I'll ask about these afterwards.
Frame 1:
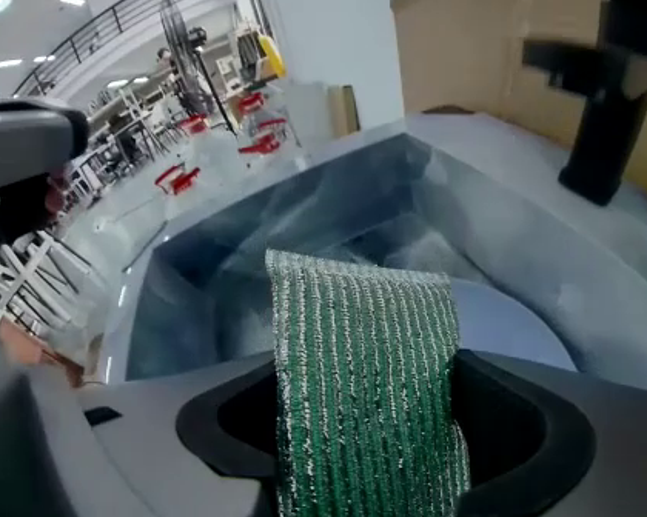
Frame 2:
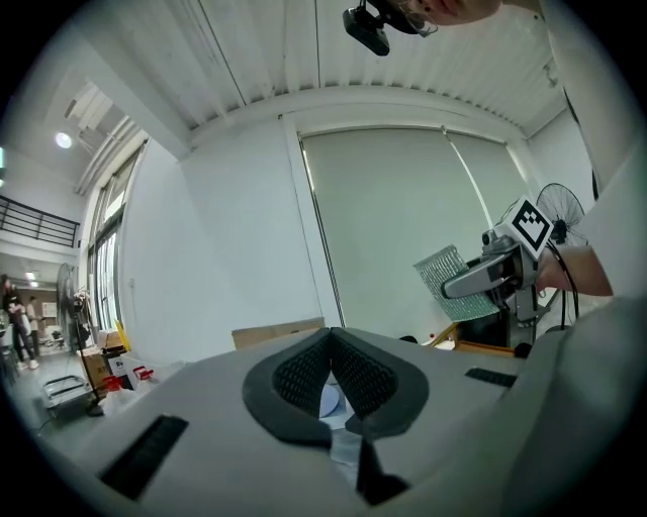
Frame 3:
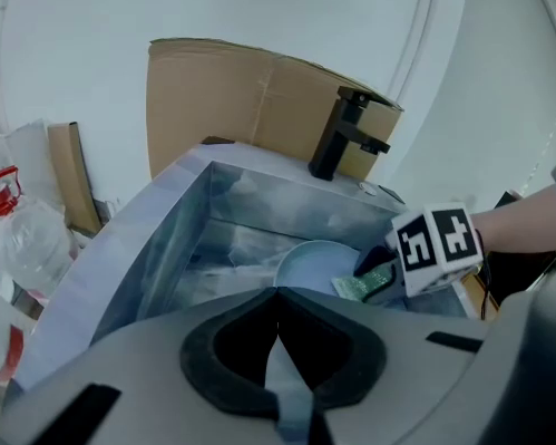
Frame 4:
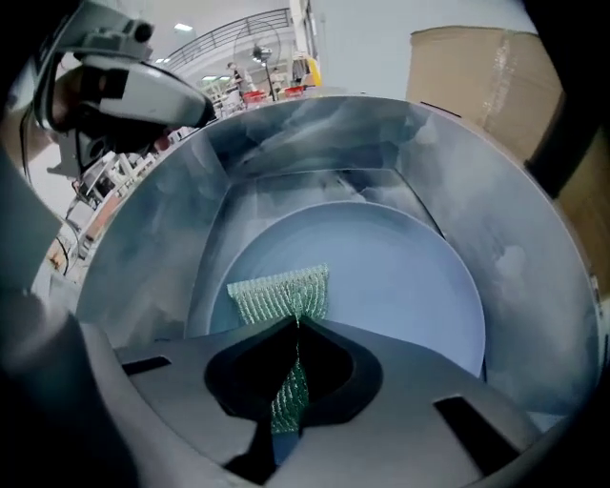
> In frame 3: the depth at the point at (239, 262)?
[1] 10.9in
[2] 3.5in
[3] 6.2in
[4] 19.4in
[1]
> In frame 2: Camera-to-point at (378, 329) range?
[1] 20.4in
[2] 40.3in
[2]
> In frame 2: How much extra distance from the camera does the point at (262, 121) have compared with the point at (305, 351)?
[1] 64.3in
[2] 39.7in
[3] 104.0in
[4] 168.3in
[2]
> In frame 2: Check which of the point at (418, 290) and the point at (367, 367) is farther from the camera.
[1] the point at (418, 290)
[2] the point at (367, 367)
[1]
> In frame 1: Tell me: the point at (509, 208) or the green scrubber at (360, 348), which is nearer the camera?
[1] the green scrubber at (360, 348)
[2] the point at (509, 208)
[1]
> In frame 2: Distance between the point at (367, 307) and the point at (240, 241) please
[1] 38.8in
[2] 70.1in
[1]
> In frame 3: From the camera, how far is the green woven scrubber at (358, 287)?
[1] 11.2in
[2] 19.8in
[1]
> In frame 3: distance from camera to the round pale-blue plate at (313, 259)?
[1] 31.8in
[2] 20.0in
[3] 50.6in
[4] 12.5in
[4]
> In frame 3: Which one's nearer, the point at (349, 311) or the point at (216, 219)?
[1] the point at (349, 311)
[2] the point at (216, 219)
[1]
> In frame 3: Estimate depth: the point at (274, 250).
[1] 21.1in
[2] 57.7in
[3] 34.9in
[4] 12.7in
[4]
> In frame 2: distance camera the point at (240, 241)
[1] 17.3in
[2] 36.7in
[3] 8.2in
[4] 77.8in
[2]
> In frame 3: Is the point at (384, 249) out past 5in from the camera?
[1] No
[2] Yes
[2]
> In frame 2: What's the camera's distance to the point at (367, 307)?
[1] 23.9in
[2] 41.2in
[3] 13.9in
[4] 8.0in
[2]
